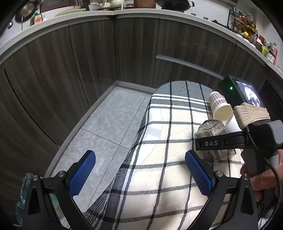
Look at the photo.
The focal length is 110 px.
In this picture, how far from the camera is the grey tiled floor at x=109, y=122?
34.2 in
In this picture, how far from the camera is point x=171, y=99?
12.6 in
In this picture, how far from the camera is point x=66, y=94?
21.1 in
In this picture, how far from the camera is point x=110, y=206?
5.0 in
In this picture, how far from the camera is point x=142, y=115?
36.7 in
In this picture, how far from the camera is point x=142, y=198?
6.0 in
